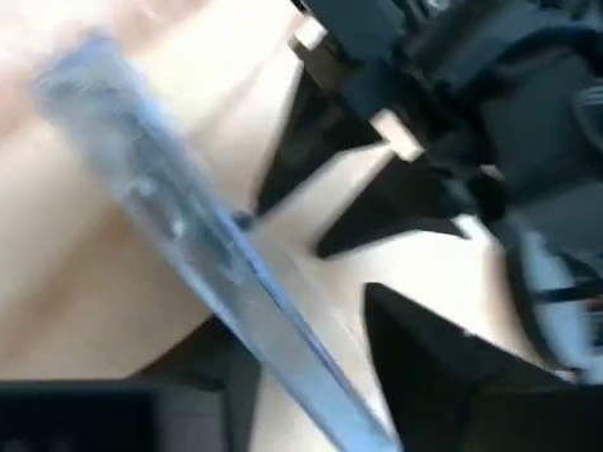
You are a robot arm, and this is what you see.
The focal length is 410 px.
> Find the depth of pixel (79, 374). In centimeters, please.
12.3 centimeters.
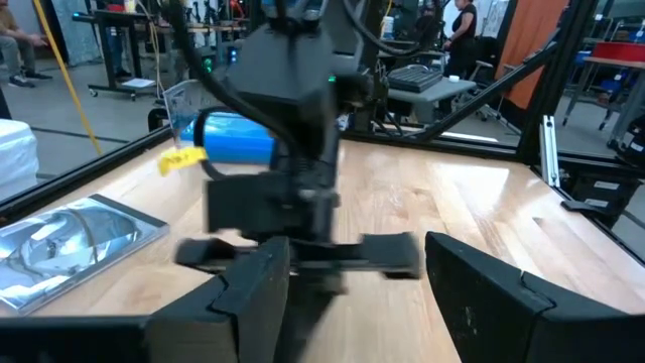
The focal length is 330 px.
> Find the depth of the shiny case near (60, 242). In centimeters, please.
31.7 centimeters.
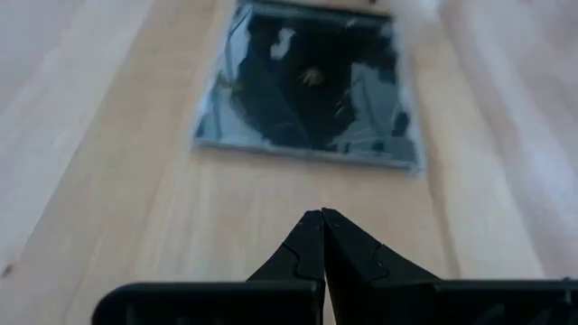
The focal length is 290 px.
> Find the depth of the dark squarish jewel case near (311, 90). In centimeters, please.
19.1 centimeters.
